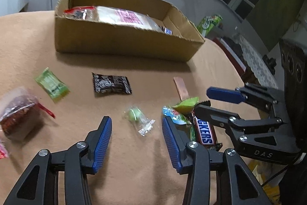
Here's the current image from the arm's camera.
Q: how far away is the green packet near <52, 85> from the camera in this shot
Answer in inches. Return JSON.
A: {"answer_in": 5.3}
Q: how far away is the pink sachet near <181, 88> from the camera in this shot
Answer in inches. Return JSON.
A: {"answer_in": 8.4}
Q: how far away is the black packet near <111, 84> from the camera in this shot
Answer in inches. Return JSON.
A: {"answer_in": 6.3}
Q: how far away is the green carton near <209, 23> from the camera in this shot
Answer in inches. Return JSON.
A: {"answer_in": 29.8}
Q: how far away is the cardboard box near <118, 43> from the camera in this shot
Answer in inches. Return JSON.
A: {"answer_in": 6.9}
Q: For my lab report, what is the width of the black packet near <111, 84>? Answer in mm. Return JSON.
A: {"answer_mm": 23}
